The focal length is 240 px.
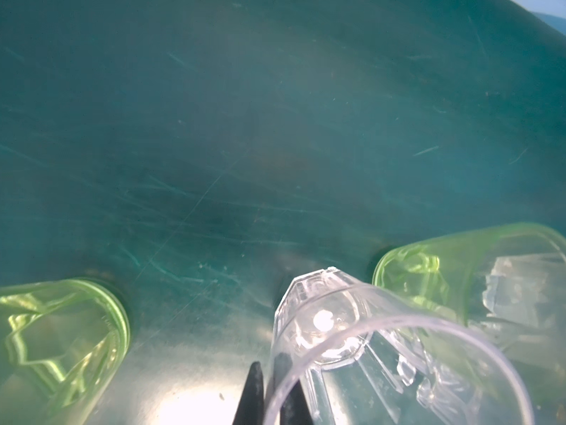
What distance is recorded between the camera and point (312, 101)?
16.8cm

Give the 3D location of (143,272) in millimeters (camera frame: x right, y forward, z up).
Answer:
(-84, 137, -34)

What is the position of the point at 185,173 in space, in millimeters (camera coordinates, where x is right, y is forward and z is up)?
(-61, 144, 22)

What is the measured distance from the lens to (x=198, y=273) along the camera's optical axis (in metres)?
0.145

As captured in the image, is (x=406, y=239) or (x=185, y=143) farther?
(x=406, y=239)

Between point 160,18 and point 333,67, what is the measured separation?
11.2cm

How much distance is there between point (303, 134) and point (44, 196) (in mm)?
157

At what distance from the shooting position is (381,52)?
0.183 m

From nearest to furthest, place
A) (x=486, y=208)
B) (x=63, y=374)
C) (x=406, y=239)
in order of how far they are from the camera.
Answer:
(x=63, y=374)
(x=406, y=239)
(x=486, y=208)

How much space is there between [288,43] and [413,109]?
0.340 ft

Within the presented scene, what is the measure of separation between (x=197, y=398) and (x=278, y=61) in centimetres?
21.1

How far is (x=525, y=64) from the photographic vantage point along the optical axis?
0.221 meters

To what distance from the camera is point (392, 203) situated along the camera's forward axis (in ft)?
0.603

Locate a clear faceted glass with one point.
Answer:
(331, 331)

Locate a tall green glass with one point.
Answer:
[26,338]

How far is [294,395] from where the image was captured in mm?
71

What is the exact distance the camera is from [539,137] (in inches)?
8.86

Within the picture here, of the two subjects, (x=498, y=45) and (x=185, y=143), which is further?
(x=498, y=45)

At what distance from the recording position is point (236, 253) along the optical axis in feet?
0.499
